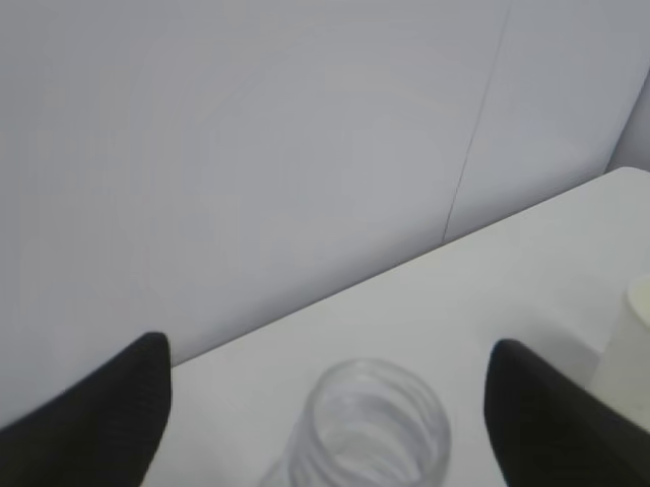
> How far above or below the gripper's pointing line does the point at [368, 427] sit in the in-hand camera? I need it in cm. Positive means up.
-14.1
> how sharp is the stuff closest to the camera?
the closest things, like the dark fingers, look soft and blurry.
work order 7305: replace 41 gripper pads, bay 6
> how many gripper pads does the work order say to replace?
it says to replace 41 gripper pads.
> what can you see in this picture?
a clear round object, a white object at the right edge, a pale surface, a grey-white backdrop and two dark gripper fingers
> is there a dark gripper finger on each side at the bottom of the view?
yes, one on each side
